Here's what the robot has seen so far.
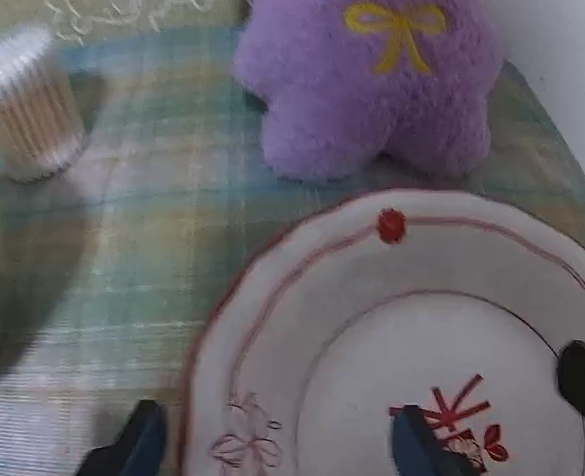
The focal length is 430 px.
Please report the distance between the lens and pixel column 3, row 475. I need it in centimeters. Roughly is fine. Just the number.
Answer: 12
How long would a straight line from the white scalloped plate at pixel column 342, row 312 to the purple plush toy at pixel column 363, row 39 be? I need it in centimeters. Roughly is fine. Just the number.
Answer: 11
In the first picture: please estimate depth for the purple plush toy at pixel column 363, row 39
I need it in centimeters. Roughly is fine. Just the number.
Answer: 16
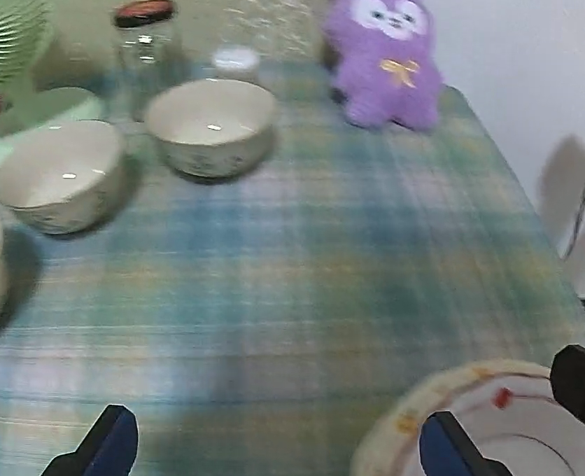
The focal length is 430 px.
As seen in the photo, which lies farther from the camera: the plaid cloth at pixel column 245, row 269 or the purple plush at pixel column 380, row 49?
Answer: purple plush
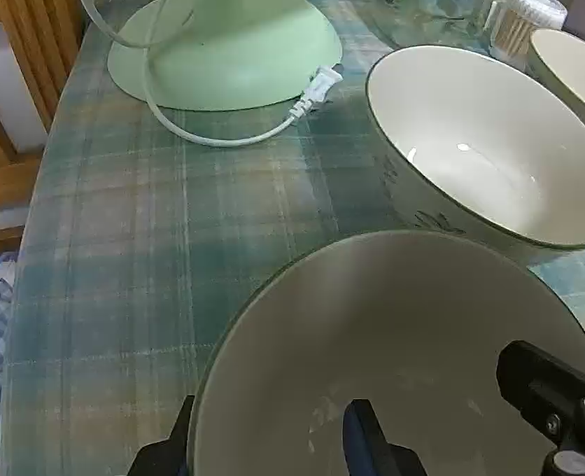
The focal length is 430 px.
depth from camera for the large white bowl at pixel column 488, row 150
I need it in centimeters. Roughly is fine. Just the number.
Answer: 22
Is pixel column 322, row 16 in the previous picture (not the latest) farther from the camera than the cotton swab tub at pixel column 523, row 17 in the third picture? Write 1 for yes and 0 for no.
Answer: 1
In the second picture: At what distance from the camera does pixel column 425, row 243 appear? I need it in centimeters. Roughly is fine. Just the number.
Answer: 38
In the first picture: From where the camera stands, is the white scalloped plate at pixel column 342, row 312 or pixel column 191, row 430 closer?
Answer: pixel column 191, row 430
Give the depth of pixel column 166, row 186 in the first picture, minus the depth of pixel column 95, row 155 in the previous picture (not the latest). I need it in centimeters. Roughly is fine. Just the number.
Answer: -17
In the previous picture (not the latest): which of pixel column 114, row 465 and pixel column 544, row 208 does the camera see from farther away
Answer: pixel column 544, row 208
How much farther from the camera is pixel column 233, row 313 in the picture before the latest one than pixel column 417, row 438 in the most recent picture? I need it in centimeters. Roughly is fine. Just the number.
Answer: 18
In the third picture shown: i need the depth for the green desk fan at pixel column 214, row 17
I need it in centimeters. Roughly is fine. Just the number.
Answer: 26
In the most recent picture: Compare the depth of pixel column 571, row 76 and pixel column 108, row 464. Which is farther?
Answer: pixel column 571, row 76
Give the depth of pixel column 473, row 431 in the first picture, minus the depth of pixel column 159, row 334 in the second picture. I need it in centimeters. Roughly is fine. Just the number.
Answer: -17
